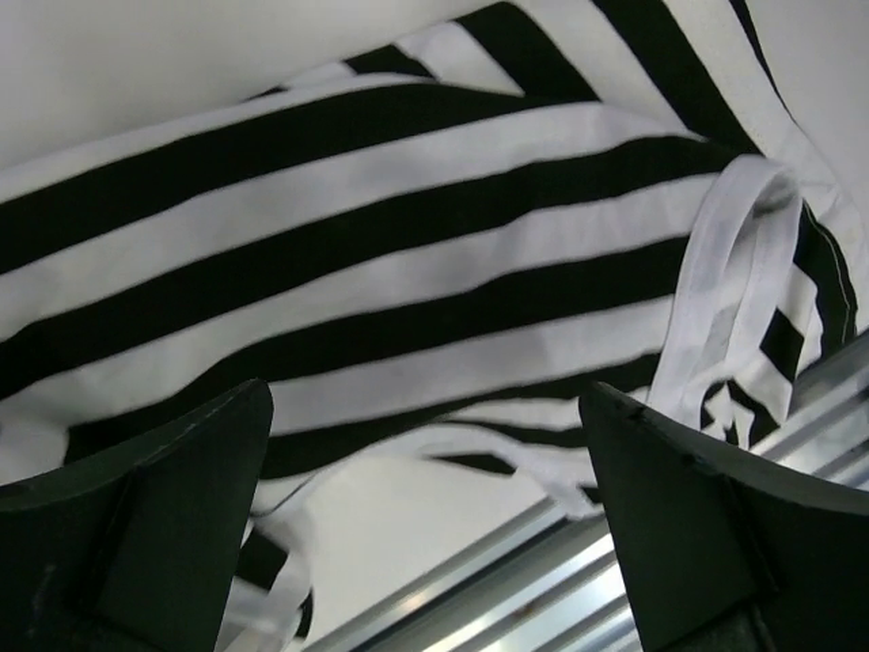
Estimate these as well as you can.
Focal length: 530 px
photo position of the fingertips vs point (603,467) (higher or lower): higher
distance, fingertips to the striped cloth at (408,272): 2 inches
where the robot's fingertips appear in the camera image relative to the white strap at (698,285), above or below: below
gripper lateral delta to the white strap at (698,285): right 3 inches
